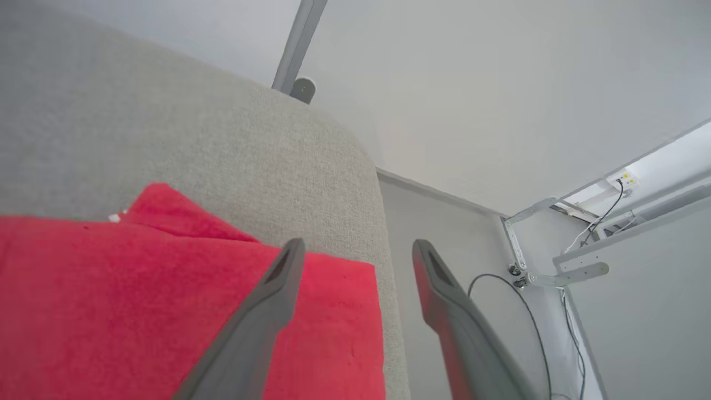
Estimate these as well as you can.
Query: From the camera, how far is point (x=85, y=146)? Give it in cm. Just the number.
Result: 18.6
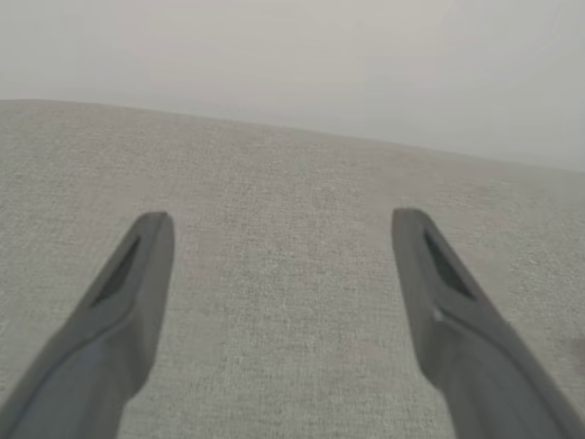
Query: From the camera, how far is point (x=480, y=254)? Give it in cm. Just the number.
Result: 34.2
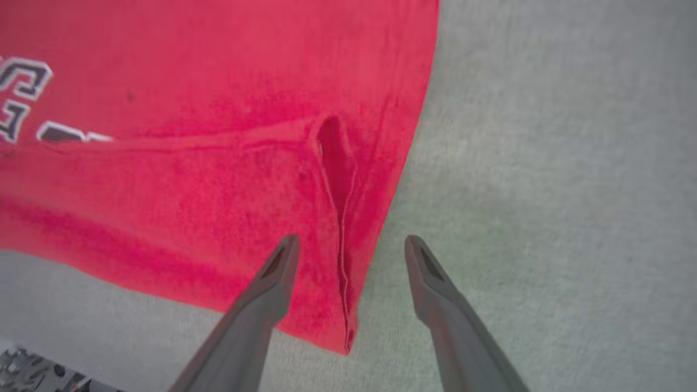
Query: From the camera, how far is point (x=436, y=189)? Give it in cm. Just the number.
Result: 13.5
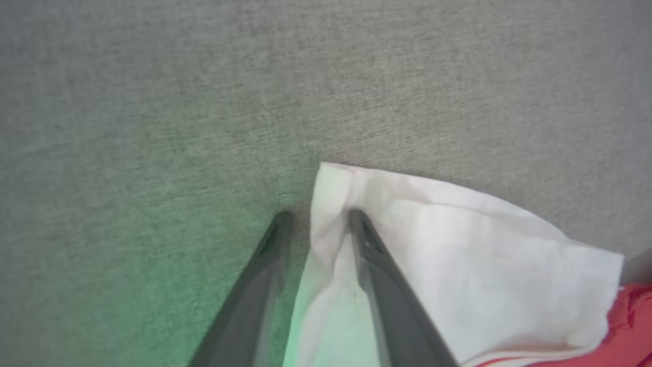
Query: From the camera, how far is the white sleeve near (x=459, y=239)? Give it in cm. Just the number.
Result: 11.4
